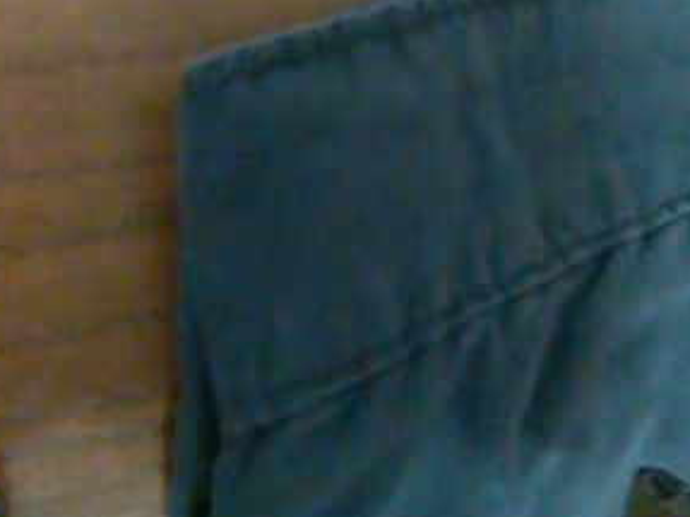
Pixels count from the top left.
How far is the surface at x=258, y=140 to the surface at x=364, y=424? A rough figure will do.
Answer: 2 inches.
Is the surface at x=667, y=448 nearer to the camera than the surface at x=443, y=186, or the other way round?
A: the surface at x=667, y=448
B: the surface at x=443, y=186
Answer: B
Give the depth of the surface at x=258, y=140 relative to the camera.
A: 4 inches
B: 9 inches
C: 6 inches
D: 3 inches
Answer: A
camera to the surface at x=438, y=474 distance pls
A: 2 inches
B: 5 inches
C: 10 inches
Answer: B
